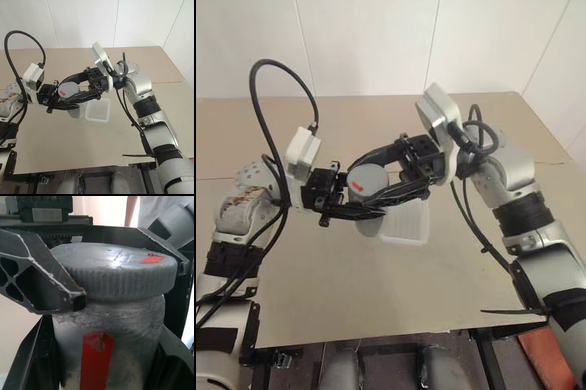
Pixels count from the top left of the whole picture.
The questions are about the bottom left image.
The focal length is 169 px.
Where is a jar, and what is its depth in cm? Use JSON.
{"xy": [113, 344], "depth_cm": 5.5}
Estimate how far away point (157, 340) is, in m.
0.062
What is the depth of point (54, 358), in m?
0.062
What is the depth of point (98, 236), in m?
0.113
